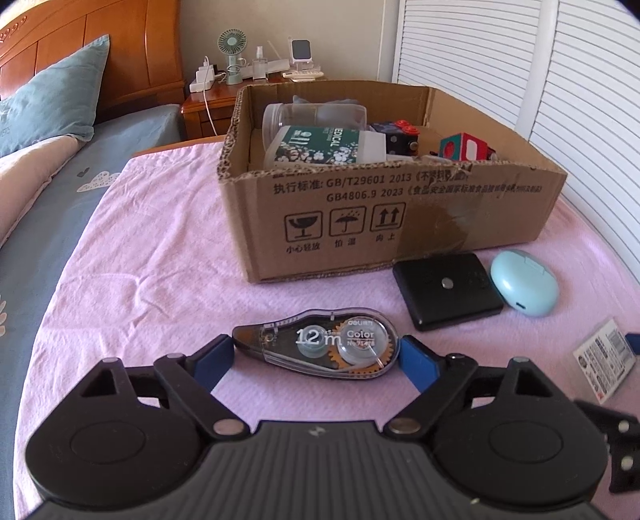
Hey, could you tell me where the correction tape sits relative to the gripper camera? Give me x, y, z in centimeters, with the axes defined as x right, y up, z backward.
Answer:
(1.3, -3.6, -14.1)
